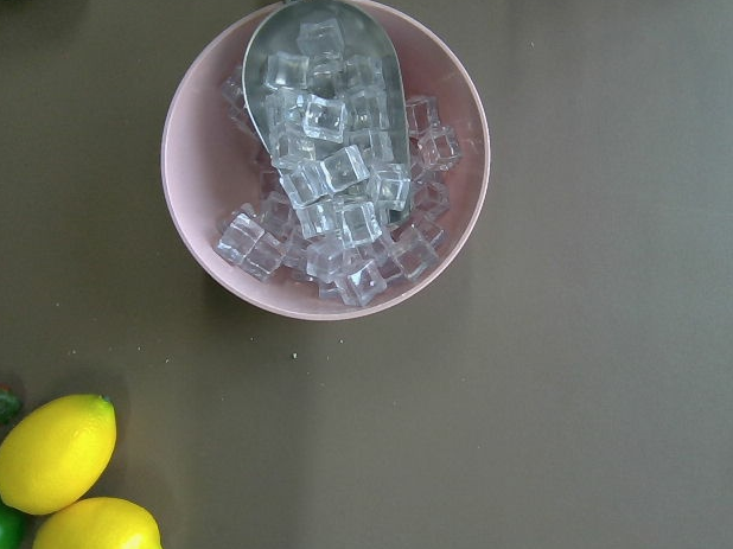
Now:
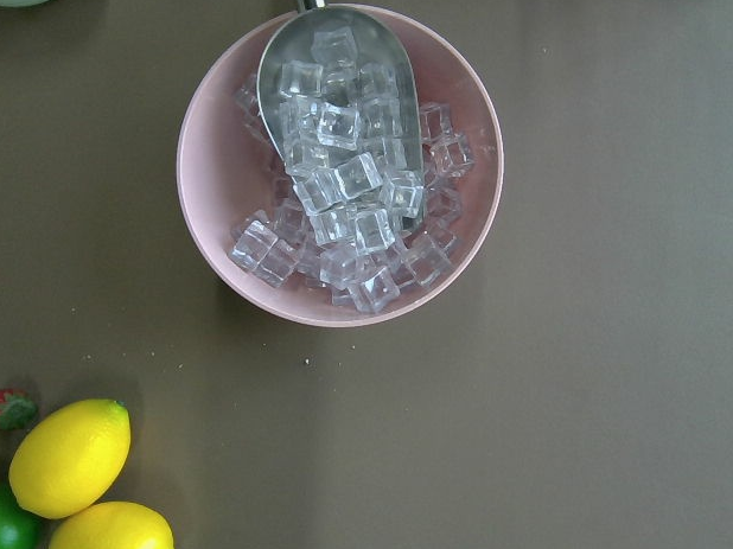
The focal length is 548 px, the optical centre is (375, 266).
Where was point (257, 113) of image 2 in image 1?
[243, 105]
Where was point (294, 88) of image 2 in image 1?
[280, 80]
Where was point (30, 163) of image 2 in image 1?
[13, 155]
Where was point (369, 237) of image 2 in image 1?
[356, 230]
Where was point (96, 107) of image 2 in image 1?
[80, 99]
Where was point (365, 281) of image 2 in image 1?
[352, 274]
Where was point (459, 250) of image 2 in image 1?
[446, 244]
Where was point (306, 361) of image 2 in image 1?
[294, 355]
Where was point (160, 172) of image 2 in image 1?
[146, 165]
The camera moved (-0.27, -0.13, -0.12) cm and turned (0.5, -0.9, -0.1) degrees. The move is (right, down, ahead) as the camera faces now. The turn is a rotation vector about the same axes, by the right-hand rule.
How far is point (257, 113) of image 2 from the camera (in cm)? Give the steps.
Match in image 1: (243, 105)
Lens distortion: small
Corrected for the turn = (243, 105) rotated by (-0.5, 0.9, 0.1) degrees = (253, 111)
Parallax in x = 253 − 257 = -4 px, too small to triangulate
Depth ≈ 37.3 cm
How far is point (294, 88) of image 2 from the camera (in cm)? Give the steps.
Match in image 1: (280, 80)
Lens distortion: small
Corrected for the turn = (280, 80) rotated by (-0.5, 0.9, 0.1) degrees = (289, 86)
Parallax in x = 289 − 294 = -5 px, too small to triangulate
Depth ≈ 34.4 cm
